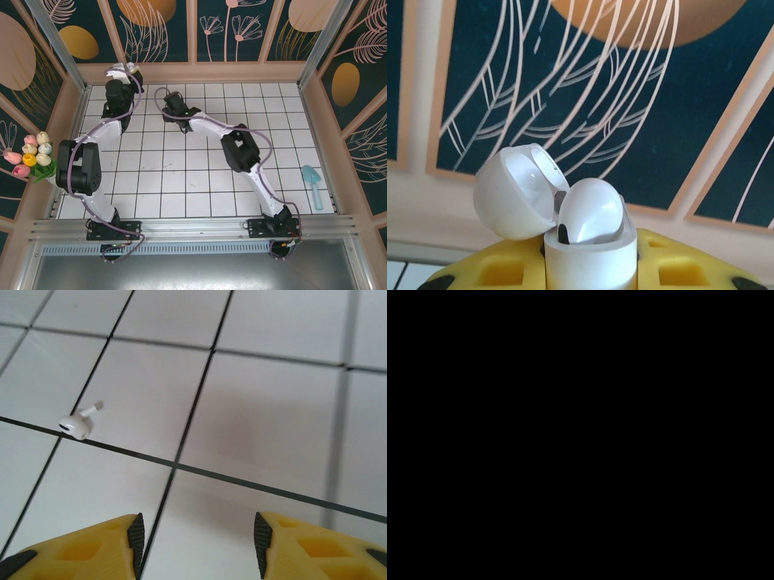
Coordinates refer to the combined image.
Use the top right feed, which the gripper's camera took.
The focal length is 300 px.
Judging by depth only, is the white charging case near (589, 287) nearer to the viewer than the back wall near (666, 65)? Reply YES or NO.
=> YES.
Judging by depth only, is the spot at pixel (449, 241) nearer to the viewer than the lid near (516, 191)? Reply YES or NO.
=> NO.
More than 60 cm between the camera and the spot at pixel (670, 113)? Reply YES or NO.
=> NO.
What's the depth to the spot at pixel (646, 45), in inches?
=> From the lens, the spot at pixel (646, 45) is about 11.8 in away.
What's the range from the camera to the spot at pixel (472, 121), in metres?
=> The spot at pixel (472, 121) has a depth from the camera of 0.327 m.
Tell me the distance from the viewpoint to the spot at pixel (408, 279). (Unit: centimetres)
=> From the lens, the spot at pixel (408, 279) is about 35.0 cm away.
